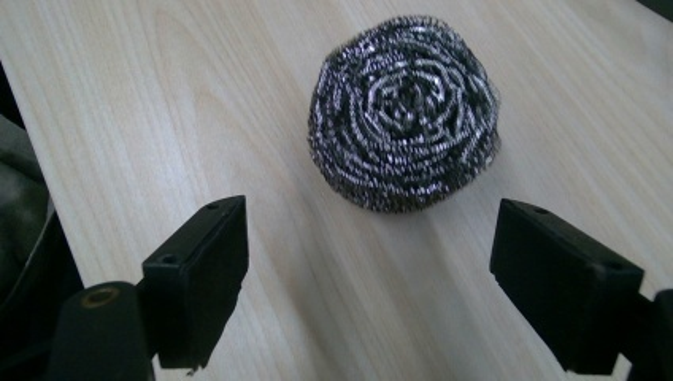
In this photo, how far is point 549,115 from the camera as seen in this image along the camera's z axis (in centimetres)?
13.6

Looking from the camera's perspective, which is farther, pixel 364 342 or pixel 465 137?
pixel 364 342

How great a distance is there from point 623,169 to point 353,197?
10.7cm

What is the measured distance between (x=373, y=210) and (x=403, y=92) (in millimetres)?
45

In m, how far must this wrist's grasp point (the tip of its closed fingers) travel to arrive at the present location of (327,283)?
0.032

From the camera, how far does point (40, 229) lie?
0.221m

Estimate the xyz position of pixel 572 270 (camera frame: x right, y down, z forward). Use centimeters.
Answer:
(4.6, 1.6, 6.7)

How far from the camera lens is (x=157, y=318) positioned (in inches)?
2.55

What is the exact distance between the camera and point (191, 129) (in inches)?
5.41

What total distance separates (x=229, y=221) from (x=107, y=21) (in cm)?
12.6

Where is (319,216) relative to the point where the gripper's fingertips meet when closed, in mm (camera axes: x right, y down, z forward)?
(-15, 1, 18)

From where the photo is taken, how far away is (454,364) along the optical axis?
12.1 cm

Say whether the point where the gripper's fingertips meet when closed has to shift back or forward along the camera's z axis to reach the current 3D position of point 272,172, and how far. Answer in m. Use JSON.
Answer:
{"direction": "forward", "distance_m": 0.022}

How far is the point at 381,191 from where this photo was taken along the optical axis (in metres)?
0.100

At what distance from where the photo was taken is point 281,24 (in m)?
0.145

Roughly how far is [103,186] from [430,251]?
0.129 metres

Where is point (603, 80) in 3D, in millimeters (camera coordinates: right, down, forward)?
(108, -45, 137)

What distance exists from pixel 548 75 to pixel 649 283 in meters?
0.086

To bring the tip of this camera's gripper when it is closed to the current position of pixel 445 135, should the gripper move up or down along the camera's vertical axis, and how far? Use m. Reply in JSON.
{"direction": "up", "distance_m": 0.024}

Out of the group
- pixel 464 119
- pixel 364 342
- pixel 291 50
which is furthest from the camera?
pixel 291 50

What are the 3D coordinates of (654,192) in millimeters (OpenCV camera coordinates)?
(121, 1, 129)

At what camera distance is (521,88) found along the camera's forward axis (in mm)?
138

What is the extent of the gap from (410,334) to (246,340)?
59mm

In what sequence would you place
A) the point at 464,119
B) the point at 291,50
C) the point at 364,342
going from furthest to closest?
the point at 291,50 > the point at 364,342 > the point at 464,119

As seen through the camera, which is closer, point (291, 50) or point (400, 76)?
point (400, 76)

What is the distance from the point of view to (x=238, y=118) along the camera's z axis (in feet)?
0.453
